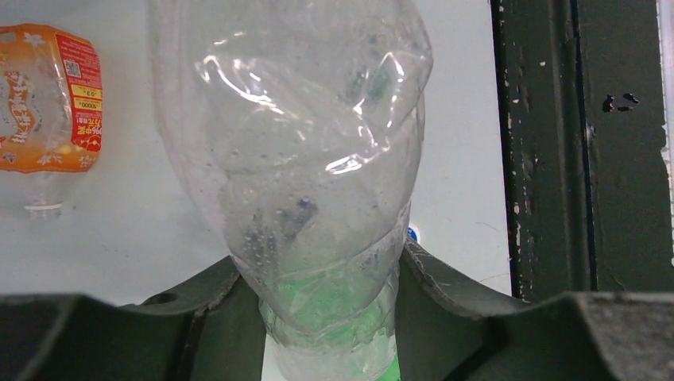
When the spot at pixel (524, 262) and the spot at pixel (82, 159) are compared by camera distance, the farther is the spot at pixel (82, 159).
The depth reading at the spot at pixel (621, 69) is 28 centimetres.
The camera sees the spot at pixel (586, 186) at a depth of 29 centimetres.
